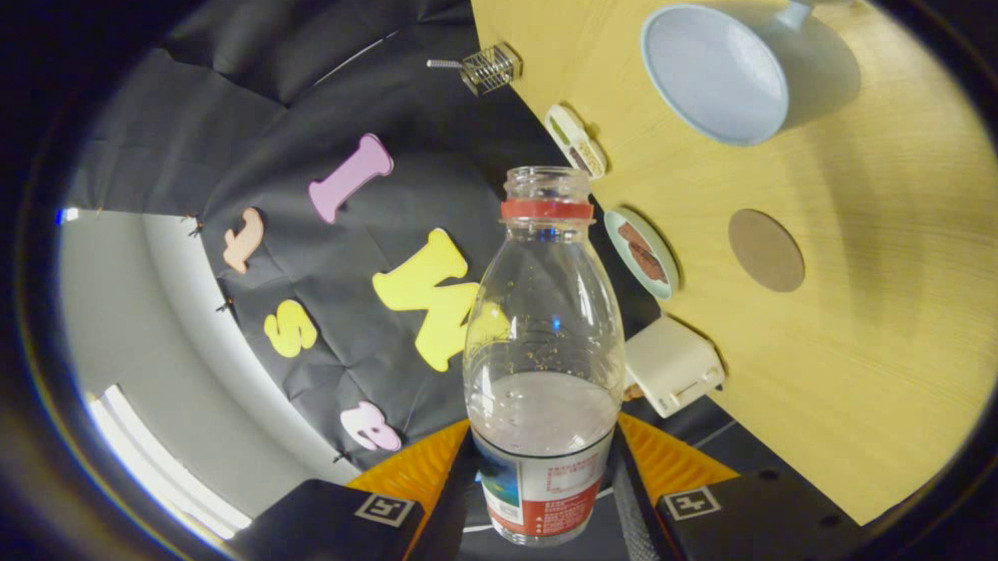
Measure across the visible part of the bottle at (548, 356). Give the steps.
Physical size ≈ 5.3 cm
Opposite edges: (463, 356), (624, 356)
Apparent size = 624 − 463 = 161 px
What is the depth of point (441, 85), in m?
0.681
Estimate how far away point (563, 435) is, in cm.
9.7
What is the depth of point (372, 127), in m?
0.715
